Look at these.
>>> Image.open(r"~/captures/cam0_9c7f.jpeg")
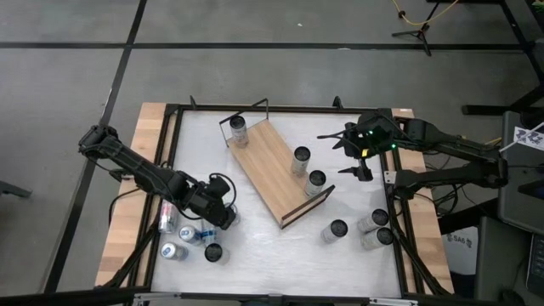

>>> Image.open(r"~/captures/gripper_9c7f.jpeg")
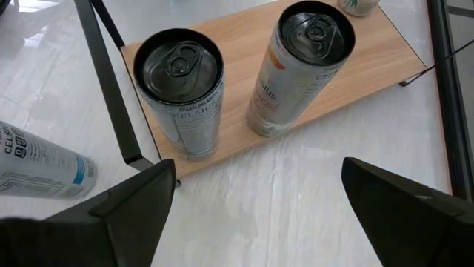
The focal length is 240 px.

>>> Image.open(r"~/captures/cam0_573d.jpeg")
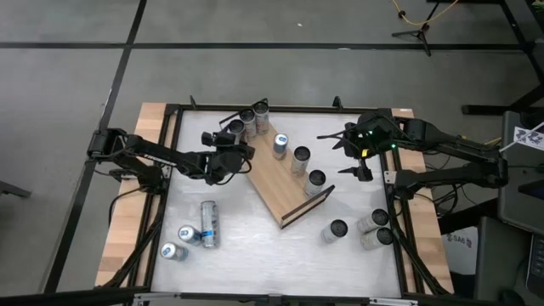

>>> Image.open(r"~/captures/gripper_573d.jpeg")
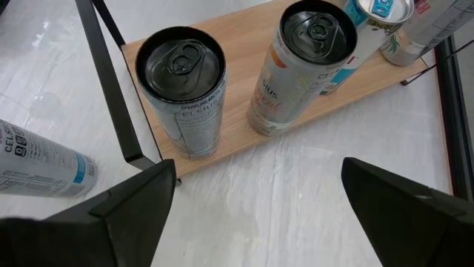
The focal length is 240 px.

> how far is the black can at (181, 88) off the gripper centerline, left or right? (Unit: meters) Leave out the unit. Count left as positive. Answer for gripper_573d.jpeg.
0.043
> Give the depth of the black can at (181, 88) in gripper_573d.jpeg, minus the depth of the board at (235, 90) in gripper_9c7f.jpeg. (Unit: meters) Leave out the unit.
-0.169
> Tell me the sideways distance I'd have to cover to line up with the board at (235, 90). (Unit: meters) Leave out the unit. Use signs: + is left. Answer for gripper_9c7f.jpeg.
0.011
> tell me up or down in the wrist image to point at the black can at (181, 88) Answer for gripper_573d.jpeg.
up
